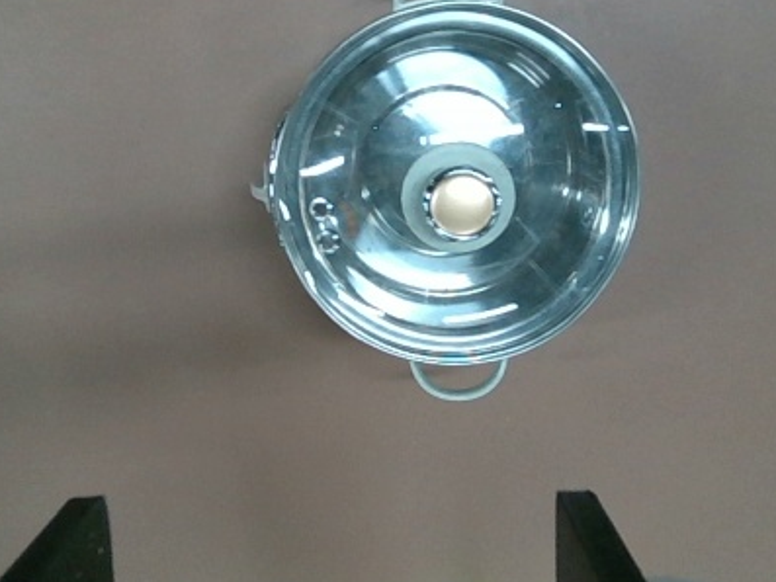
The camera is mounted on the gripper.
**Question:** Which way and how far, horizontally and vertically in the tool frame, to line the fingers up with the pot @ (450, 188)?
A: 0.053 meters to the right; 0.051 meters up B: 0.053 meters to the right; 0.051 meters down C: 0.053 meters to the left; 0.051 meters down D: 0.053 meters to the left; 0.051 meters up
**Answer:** A

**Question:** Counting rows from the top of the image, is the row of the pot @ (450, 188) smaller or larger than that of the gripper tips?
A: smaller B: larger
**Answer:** A

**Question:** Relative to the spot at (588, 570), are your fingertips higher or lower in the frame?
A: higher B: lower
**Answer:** A

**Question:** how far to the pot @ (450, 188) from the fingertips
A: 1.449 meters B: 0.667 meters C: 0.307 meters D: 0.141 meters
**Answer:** C

